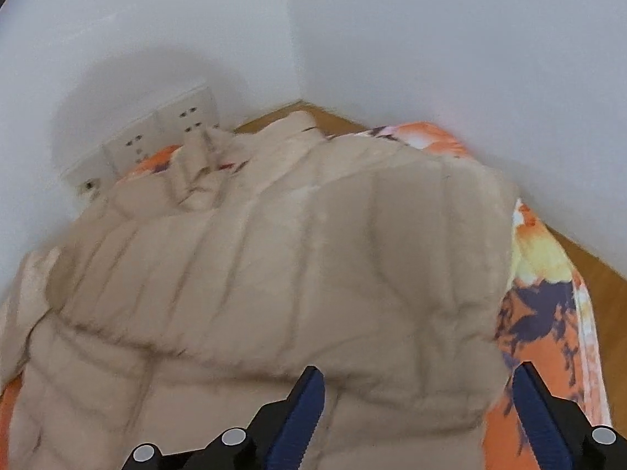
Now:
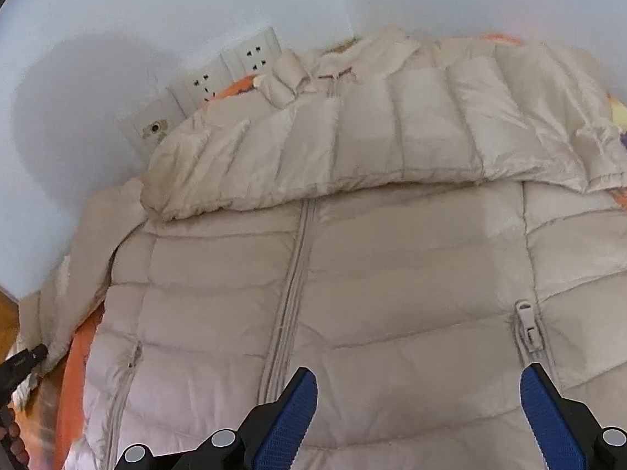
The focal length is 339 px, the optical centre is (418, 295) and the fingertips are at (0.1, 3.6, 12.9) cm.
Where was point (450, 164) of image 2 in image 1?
[259, 354]
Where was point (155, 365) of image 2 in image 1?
[47, 460]
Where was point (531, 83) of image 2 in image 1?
[394, 234]
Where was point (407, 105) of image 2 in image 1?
[251, 250]
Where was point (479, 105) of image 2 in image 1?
[324, 260]
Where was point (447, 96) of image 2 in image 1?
[298, 239]
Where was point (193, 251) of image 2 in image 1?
[74, 365]
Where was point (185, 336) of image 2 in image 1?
[63, 448]
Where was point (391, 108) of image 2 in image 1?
[236, 251]
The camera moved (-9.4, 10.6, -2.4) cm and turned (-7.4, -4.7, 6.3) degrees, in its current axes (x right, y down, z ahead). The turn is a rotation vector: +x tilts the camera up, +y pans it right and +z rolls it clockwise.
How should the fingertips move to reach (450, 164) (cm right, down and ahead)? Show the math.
In image 1: (259, 354)
Lens distortion: too large to triangulate
Estimated depth ~ 21.1 cm
Right of the camera ~ 2.1 cm
Down from the camera ~ -8.7 cm
From the fingertips = (right, down, depth) - fingertips = (2.1, -8.7, 21.1) - (0.1, 3.6, 12.9) = (2.0, -12.3, 8.2) cm
Between the fingers? no
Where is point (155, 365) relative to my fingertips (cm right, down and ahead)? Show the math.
In image 1: (47, 460)
Lens distortion: too large to triangulate
Estimated depth ~ 16.4 cm
Right of the camera ~ -16.7 cm
Down from the camera ~ 4.5 cm
From the fingertips = (right, down, depth) - fingertips = (-16.7, 4.5, 16.4) - (0.1, 3.6, 12.9) = (-16.8, 0.9, 3.5) cm
Between the fingers? no
